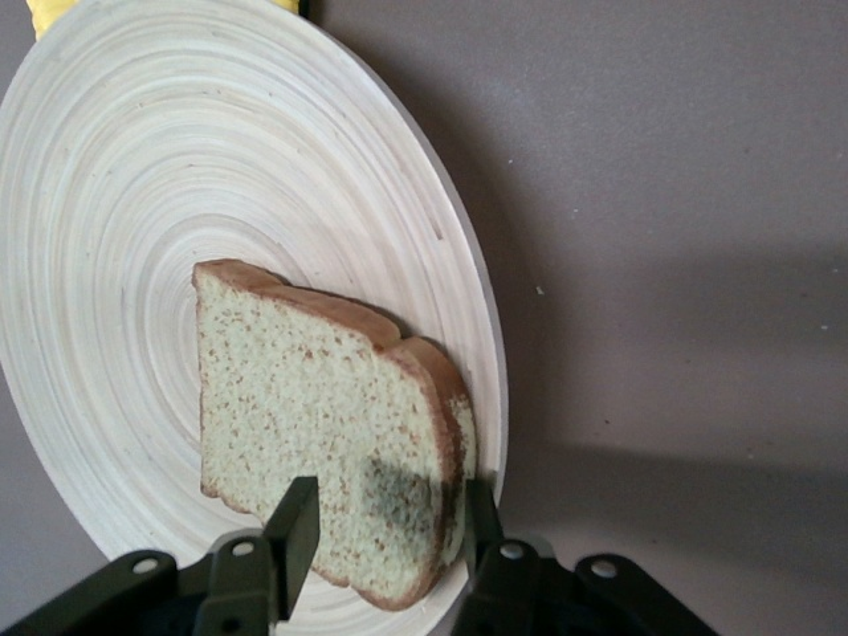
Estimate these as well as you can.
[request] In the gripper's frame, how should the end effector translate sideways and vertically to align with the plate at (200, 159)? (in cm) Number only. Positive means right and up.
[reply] (-9.2, 12.4)
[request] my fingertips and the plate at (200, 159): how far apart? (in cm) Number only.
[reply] 17.6
